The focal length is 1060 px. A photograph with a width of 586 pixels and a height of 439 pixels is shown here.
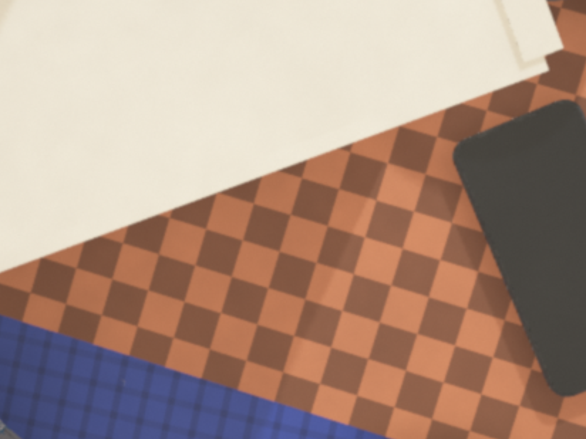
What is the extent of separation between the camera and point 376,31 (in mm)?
236

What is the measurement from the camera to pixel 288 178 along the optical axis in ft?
1.844

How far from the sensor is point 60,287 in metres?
0.566

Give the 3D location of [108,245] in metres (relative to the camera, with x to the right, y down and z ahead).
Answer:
(-0.099, 0.014, 0.564)

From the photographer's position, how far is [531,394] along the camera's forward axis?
1.864 feet

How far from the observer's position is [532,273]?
0.556 m

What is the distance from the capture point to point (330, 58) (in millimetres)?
236

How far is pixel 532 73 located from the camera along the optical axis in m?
0.236

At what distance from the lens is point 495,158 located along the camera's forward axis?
1.814 ft

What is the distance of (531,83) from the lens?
55.9cm
